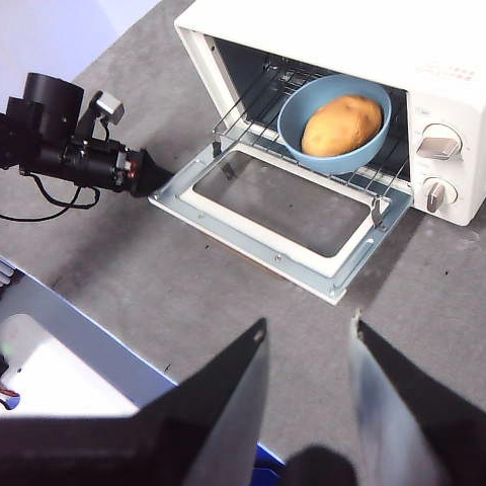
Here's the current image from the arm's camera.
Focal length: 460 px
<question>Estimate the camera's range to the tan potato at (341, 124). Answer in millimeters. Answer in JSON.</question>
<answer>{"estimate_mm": 463}</answer>
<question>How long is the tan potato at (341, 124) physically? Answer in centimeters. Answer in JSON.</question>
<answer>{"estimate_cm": 9.2}</answer>
